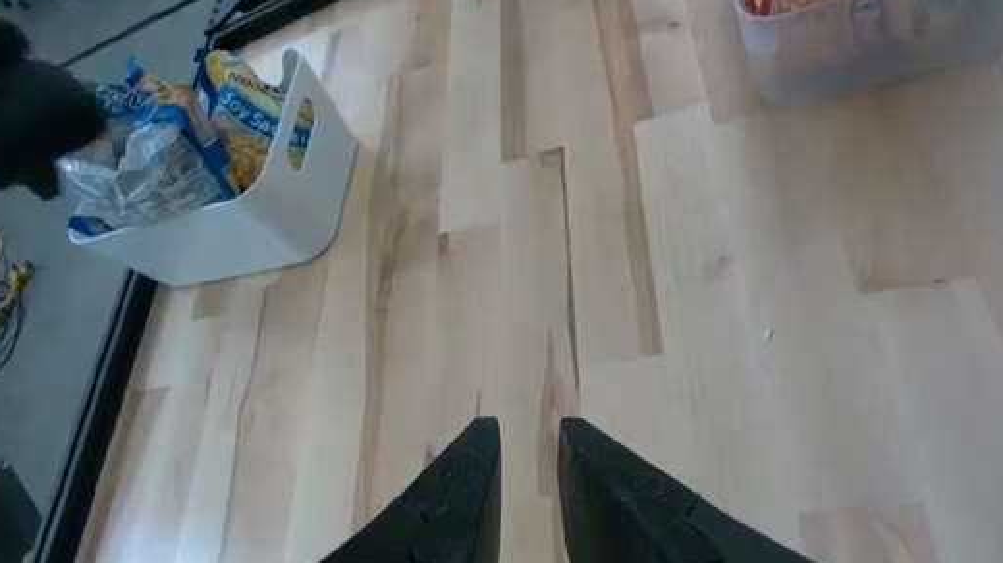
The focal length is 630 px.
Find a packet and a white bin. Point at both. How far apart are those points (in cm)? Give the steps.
Packet: at (242, 101), depth ≈ 41.8 cm
White bin: at (263, 232), depth ≈ 40.2 cm
Gap across the image ≈ 9.3 cm
Depth gap = 41.8 − 40.2 = 1.6 cm
Total distance = √(gap across the image² + depth gap²) = √(9.3² + 1.6²) = 9.4 cm
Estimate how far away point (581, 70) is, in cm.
41.8
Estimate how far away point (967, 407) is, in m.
0.242
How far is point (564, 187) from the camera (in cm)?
38.0
